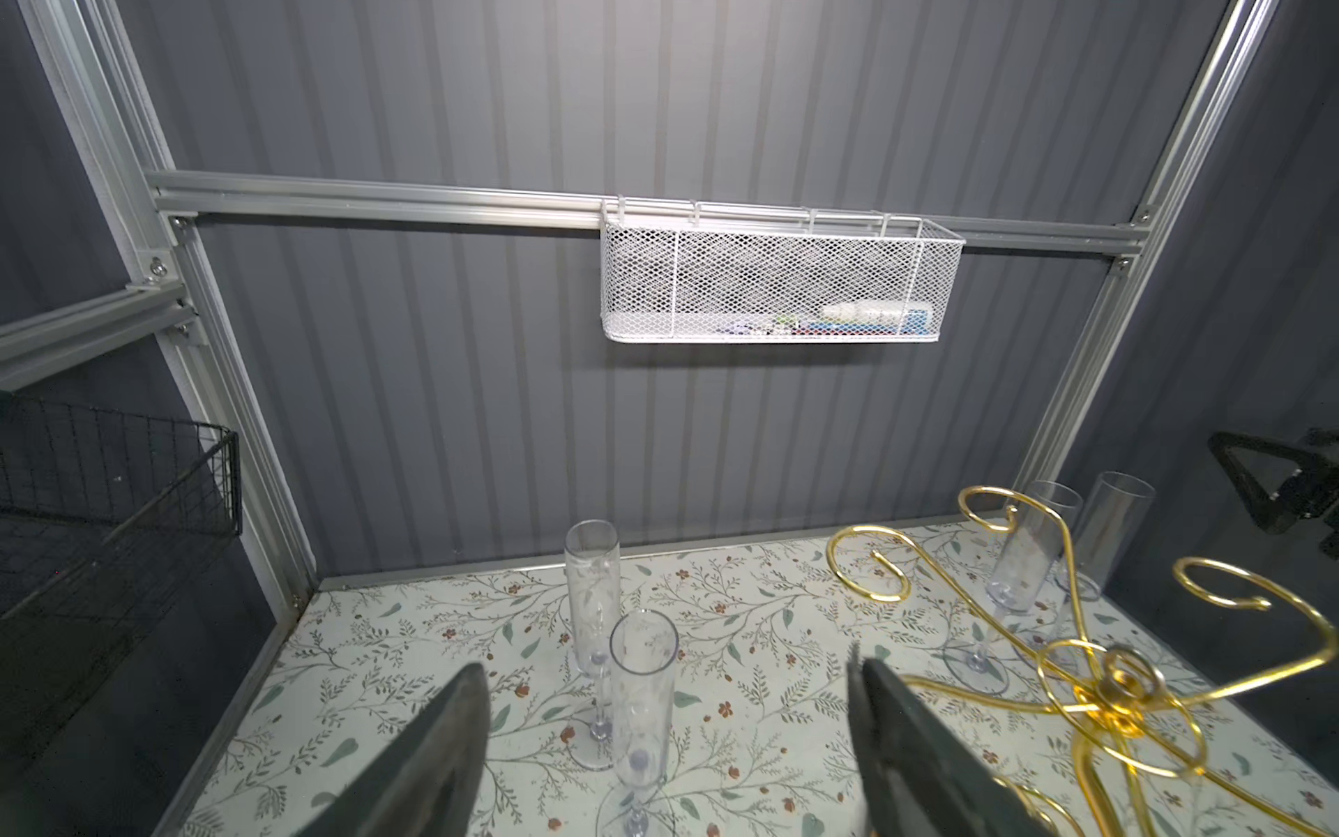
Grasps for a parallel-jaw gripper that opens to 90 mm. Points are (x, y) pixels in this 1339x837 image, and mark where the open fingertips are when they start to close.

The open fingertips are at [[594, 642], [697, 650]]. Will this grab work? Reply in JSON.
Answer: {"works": true}

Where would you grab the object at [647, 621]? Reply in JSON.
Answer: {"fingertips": [[594, 668], [690, 670]]}

